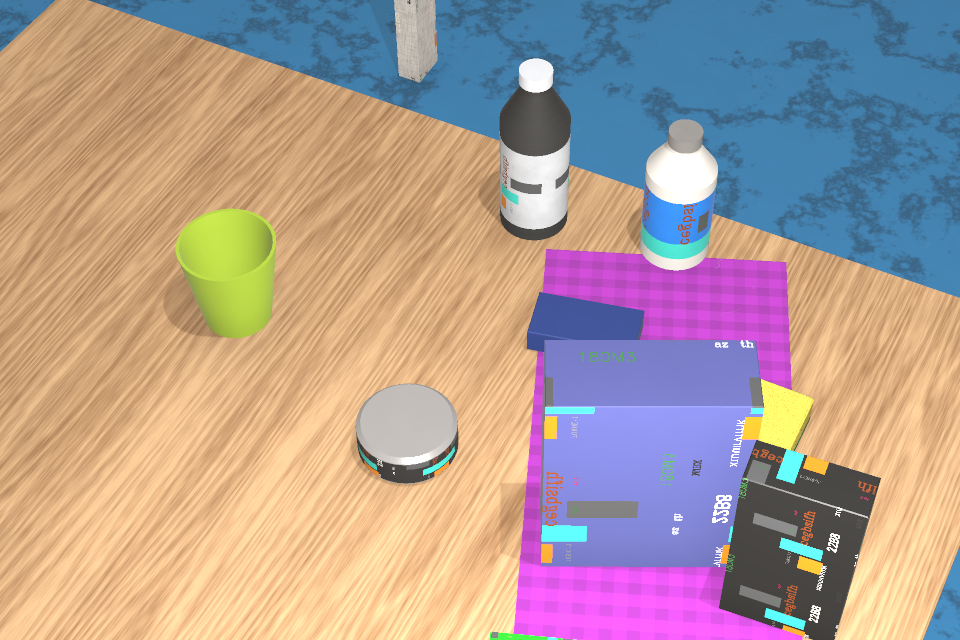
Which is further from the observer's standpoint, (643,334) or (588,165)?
(588,165)

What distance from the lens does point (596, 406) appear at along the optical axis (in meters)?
1.193

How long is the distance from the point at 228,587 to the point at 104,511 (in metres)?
0.132

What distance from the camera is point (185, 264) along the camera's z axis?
1475 millimetres

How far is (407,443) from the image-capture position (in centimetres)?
138.9

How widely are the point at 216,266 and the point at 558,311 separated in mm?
310

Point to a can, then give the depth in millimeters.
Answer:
(407, 433), 1396 millimeters

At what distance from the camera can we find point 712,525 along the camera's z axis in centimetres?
130.2

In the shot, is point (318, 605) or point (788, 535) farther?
point (318, 605)

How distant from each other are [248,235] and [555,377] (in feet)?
1.344

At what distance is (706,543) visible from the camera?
1321 mm

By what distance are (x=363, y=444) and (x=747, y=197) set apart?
5.362ft

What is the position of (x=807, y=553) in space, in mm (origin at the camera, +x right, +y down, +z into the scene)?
(237, 169, 1224)

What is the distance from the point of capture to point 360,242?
5.210 ft

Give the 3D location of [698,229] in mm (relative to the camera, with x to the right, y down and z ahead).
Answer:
(197, -81, 1524)

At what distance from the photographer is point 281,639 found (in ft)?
4.297

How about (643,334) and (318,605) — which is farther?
(643,334)

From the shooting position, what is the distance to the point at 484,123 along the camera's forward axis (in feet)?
9.940
